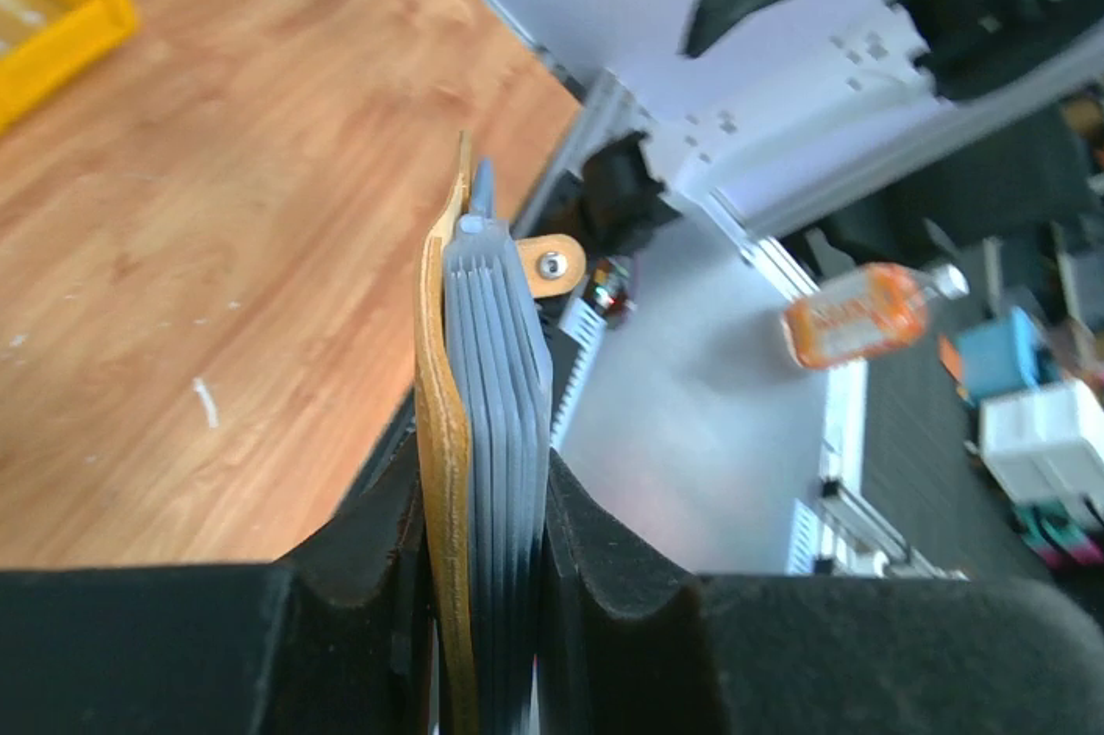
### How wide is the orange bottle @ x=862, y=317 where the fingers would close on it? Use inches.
around 4.1 inches

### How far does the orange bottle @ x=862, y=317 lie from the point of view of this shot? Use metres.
around 0.810 metres

